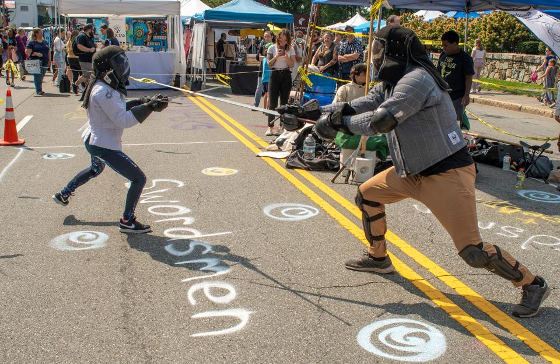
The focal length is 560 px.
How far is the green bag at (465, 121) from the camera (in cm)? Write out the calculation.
Edges: (466, 111), (463, 129)
Actual size ≈ 29.3 cm
Size in the image = √((466 - 463)² + (129 - 111)²) = 18 px
Distance from the camera = focal length × actual size / size in the image = 560 × 29.3 / 18 = 911.6 cm
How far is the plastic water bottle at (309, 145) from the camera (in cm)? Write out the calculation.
Edges: (310, 134), (308, 159)
Actual size ≈ 35.7 cm
Size in the image = √((310 - 308)² + (159 - 134)²) = 25 px
Distance from the camera = focal length × actual size / size in the image = 560 × 35.7 / 25 = 799.7 cm
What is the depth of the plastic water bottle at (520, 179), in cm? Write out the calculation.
Edges: (521, 168), (519, 189)
Actual size ≈ 27.7 cm
Size in the image = √((521 - 519)² + (189 - 168)²) = 21 px
Distance from the camera = focal length × actual size / size in the image = 560 × 27.7 / 21 = 738.7 cm
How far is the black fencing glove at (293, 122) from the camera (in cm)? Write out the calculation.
Edges: (279, 117), (304, 124)
Actual size ≈ 18.7 cm
Size in the image = √((304 - 279)² + (124 - 117)²) = 26 px
Distance from the camera = focal length × actual size / size in the image = 560 × 18.7 / 26 = 402.8 cm
